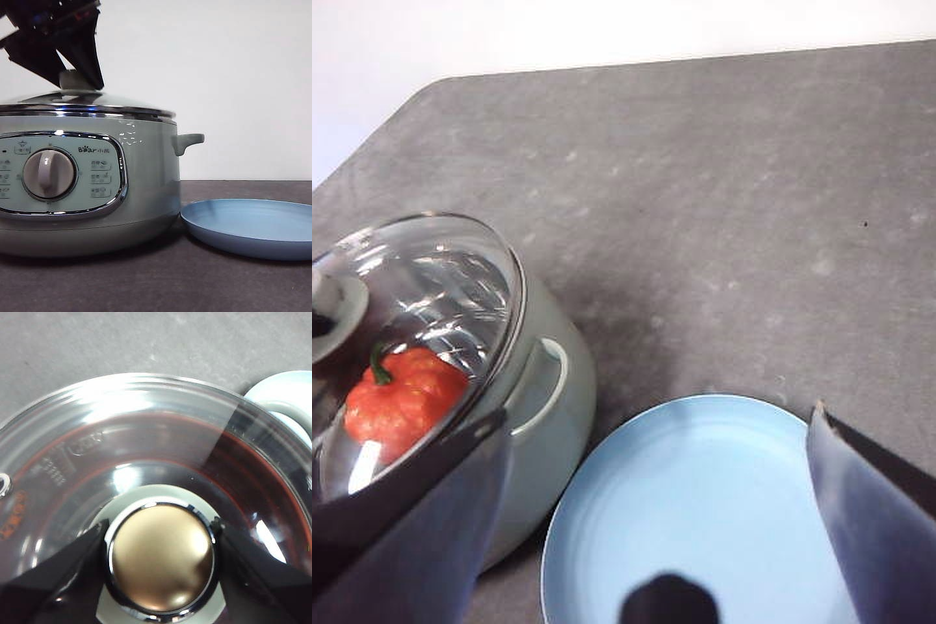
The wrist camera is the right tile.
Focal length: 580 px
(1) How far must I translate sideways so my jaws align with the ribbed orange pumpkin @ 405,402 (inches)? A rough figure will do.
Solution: Should be 6 in to the left.
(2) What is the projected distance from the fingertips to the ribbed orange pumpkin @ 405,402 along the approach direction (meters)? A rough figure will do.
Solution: 0.22 m forward.
